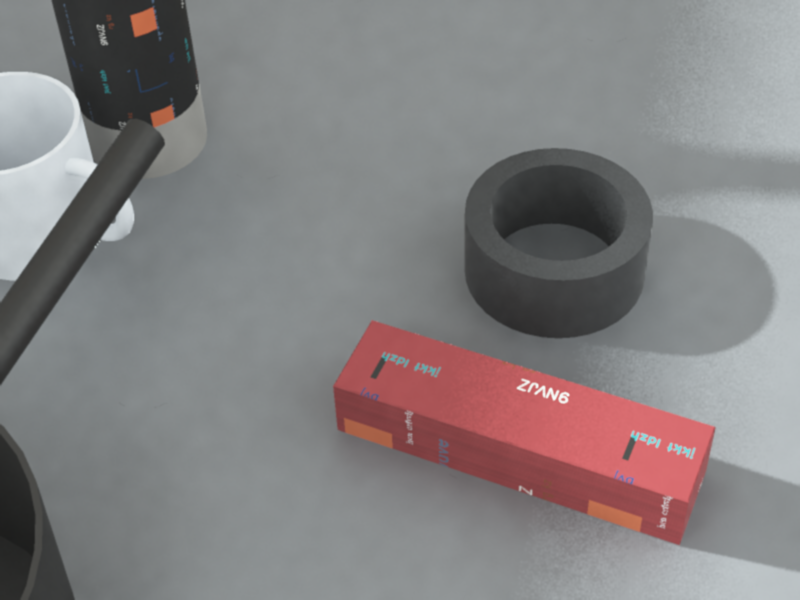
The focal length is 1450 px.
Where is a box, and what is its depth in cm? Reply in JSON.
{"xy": [525, 430], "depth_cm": 71.9}
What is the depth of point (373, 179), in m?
0.90
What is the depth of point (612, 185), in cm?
82.1
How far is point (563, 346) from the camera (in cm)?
80.5
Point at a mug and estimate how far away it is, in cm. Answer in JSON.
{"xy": [48, 178], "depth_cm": 80.5}
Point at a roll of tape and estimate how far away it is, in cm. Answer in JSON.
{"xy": [564, 201], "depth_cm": 85.4}
